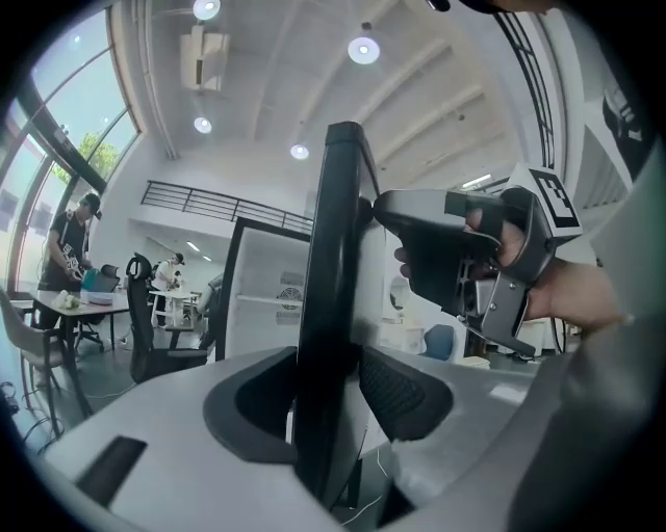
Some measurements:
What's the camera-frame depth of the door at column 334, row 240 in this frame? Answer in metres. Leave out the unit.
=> 0.105
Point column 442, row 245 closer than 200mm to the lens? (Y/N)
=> Y
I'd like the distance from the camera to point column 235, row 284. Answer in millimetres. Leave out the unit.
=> 309
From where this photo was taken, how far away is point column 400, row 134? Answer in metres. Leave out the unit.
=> 3.726
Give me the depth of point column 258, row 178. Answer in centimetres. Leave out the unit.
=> 434.0
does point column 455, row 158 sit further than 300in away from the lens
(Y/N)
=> N
